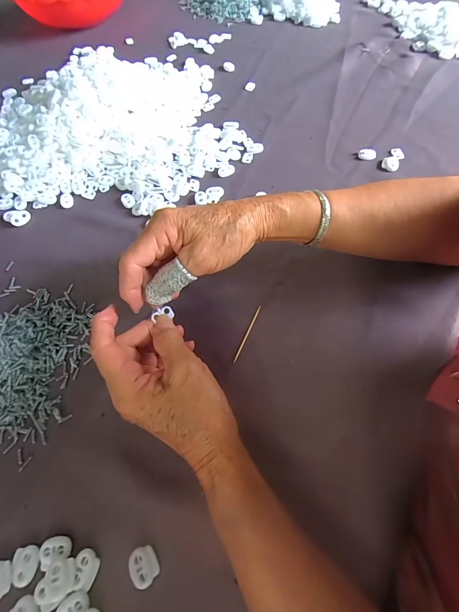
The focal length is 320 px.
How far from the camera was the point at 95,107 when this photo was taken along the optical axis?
0.418 meters

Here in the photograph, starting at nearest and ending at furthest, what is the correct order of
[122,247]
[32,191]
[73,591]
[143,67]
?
1. [73,591]
2. [122,247]
3. [32,191]
4. [143,67]

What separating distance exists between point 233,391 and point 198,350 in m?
0.052

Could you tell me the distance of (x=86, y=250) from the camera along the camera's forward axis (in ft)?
1.225

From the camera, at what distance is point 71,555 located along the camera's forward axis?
26.0cm

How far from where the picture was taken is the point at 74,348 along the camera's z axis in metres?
0.327

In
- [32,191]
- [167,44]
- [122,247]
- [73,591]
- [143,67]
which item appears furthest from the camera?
[167,44]

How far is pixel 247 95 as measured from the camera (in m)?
0.479

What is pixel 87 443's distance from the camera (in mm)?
292

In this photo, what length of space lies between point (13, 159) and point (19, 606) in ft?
1.491

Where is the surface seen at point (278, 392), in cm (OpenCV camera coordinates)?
(4.4, 7.5, 29.9)

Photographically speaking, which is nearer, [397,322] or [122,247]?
[397,322]

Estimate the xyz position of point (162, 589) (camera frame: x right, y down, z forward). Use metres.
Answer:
(-0.046, 0.194, 0.252)

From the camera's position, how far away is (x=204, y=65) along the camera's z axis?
0.503 meters

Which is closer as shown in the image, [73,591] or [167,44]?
[73,591]

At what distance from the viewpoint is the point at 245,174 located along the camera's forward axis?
0.408 metres

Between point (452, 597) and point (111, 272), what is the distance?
0.410 m

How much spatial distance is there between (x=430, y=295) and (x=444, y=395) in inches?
4.10

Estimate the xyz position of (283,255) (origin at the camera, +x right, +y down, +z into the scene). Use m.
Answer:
(0.057, -0.055, 0.335)

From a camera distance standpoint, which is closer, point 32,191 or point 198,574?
point 198,574

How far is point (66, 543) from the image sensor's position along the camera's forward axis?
0.865 feet

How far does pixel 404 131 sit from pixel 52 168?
0.482m

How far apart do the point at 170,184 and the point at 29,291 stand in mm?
204
